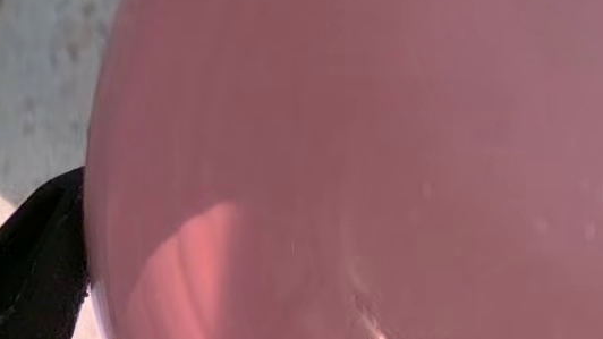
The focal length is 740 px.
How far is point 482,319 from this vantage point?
6.06 inches

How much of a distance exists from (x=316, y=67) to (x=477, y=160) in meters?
0.04

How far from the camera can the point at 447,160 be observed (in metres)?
0.14

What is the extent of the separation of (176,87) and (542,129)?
0.07 meters

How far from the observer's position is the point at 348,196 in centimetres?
13.8

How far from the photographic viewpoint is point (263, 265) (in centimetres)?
13.5

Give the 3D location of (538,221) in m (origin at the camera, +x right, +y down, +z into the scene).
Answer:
(0.048, 0.011, 0.149)

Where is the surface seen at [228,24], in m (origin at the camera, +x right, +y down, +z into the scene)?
(-0.011, -0.023, 0.120)

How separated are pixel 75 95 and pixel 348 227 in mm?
54

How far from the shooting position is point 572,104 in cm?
14.1

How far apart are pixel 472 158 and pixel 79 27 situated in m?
0.07

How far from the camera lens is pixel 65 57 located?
12.8 centimetres

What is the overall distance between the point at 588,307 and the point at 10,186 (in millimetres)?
121

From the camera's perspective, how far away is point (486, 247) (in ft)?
0.49

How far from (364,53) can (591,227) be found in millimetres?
63

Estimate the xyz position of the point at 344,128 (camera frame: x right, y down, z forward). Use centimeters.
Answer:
(0.8, -0.7, 13.2)

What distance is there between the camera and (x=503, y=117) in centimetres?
13.9

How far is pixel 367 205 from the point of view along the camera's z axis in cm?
13.9
